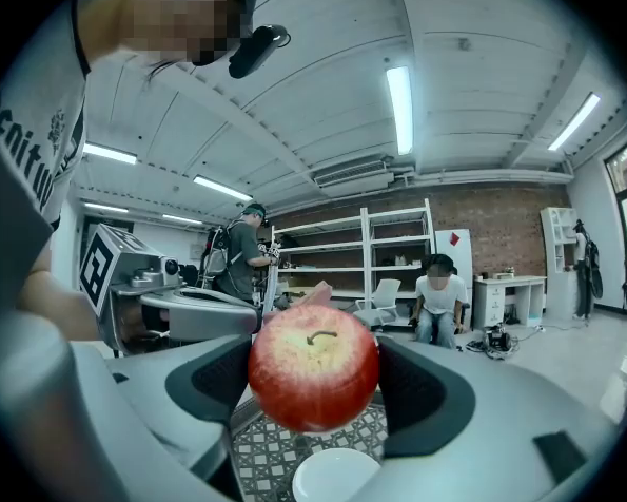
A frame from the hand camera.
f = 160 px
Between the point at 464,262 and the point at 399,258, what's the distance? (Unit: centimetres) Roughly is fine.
88 cm

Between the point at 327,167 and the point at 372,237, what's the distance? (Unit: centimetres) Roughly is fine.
138 cm

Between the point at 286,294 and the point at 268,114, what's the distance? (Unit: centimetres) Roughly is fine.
239 cm

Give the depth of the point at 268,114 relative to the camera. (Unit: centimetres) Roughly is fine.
139 cm

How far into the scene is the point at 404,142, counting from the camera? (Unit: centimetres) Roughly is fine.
143 cm

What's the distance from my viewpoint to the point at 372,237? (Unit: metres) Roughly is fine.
2.53 m

